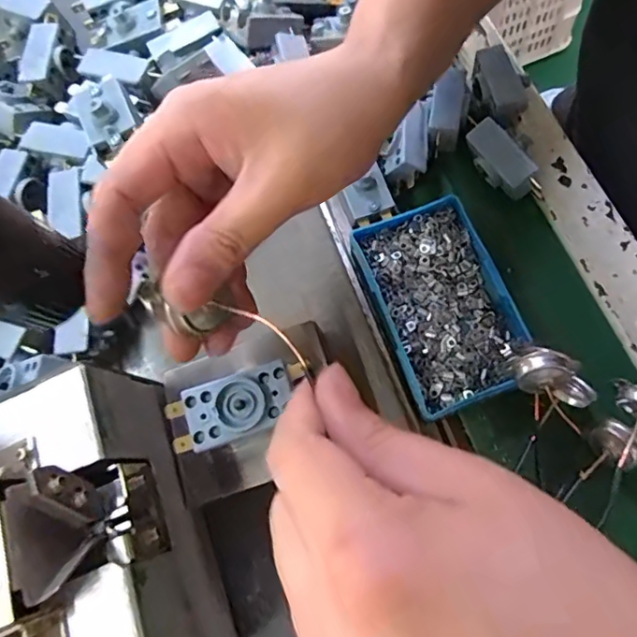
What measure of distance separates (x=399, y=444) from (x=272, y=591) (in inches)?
5.97

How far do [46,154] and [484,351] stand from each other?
0.943ft

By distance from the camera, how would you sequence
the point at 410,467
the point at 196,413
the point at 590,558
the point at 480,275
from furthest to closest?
the point at 480,275, the point at 196,413, the point at 410,467, the point at 590,558

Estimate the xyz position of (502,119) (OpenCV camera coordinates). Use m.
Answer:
(0.120, -0.130, 0.324)

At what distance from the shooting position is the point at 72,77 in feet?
1.17

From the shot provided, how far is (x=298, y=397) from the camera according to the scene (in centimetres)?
17.6

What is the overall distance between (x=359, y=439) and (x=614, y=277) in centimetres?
21.9

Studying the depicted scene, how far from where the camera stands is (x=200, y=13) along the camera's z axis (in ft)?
1.08

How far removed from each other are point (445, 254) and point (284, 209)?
5.75 inches

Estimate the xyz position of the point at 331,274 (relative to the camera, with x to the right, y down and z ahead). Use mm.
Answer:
(8, -26, 297)

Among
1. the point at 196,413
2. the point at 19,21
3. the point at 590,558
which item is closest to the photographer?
the point at 590,558

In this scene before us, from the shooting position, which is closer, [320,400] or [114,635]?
[320,400]

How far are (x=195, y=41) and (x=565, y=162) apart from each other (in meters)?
0.25

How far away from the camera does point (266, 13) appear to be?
1.052 feet

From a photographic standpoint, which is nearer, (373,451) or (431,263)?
(373,451)

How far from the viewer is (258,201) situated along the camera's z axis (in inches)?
7.16

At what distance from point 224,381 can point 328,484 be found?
11.3cm

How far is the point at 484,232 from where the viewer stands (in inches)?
12.57

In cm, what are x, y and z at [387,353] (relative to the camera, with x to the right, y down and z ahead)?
(3.9, 1.8, 29.1)

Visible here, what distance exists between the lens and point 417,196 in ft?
1.08

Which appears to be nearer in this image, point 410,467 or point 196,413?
point 410,467

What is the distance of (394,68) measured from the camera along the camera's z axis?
19.9 cm

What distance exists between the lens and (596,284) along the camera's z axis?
0.30 metres
